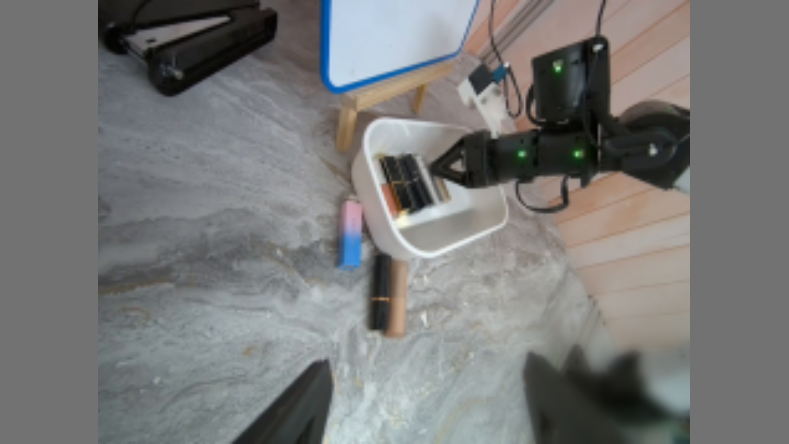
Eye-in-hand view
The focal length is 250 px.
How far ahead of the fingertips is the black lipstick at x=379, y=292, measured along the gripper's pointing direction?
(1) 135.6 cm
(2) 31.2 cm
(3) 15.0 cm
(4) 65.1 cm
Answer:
(3)
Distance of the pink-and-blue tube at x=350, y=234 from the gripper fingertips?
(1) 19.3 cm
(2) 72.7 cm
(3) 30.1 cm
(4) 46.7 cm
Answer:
(1)
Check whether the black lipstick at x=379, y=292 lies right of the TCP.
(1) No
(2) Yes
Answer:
(1)
